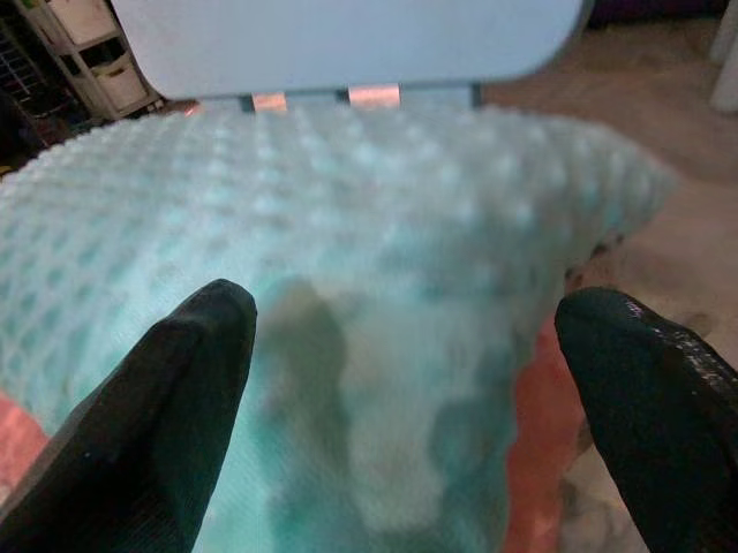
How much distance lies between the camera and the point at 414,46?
9.93 inches

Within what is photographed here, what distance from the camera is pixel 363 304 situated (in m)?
0.137

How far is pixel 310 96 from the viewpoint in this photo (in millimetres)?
309

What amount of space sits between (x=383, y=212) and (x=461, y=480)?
0.090 meters

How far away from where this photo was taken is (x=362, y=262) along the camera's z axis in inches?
5.72

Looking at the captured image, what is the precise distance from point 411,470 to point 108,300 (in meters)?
0.115

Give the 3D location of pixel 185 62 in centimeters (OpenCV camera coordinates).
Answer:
(-13.2, -15.1, 33.6)

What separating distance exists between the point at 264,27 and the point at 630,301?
28.2 cm

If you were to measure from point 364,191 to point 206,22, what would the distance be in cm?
22.0

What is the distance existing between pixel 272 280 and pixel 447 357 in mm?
58

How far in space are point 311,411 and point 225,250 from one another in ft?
0.219

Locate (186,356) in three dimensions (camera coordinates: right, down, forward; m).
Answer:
(-0.027, 0.013, 0.070)

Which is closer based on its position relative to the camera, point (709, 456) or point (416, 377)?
point (709, 456)

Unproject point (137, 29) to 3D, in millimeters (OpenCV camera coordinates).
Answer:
(-172, -182, 348)

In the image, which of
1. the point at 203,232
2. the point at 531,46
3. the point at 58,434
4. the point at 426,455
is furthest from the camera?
the point at 531,46

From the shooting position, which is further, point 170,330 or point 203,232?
point 203,232

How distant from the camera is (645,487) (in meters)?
0.076

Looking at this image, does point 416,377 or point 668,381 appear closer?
point 668,381

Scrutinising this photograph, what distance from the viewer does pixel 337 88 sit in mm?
291

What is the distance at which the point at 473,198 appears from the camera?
169 mm

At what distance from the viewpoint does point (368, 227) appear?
0.157m

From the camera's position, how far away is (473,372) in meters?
0.124

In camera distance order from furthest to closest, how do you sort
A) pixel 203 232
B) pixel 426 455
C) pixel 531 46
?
pixel 531 46 > pixel 203 232 > pixel 426 455
